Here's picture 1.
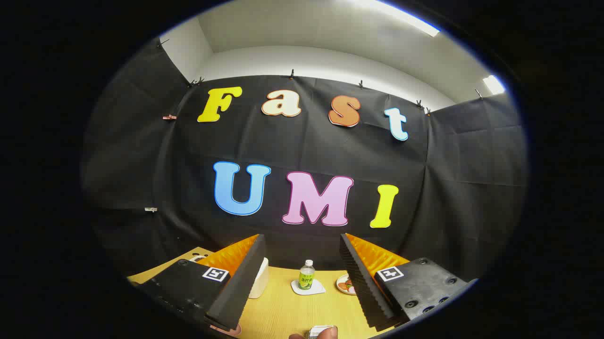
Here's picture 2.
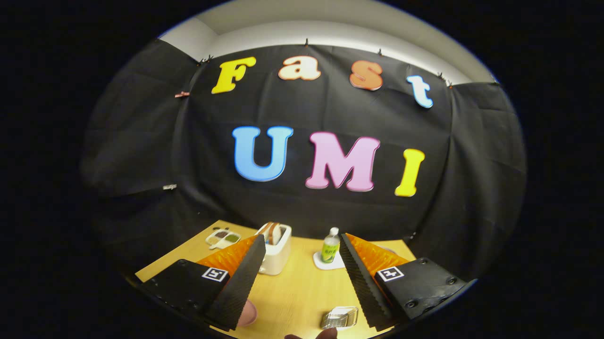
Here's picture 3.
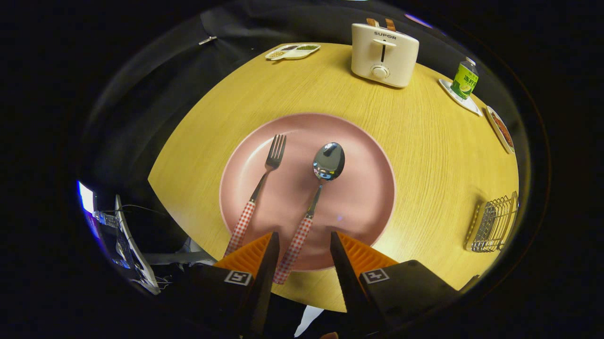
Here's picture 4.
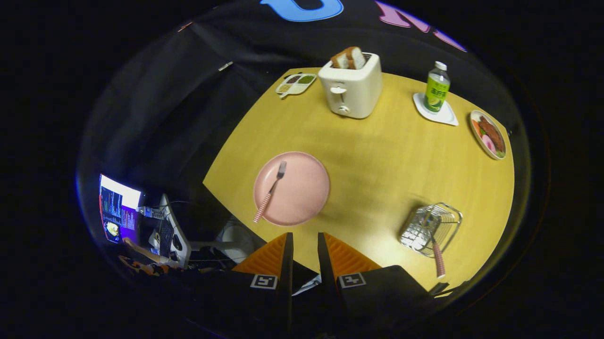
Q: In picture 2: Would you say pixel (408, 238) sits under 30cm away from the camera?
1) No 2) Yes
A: 1) No
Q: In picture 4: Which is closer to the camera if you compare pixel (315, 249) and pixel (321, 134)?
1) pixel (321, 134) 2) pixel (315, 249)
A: 2) pixel (315, 249)
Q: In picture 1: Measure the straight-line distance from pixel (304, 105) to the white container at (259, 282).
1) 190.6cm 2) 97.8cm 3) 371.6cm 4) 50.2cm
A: 2) 97.8cm
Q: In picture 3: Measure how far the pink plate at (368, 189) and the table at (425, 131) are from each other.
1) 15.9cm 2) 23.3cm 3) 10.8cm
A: 1) 15.9cm
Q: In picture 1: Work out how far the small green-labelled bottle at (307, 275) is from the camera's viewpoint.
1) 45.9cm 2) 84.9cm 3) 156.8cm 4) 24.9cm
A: 1) 45.9cm
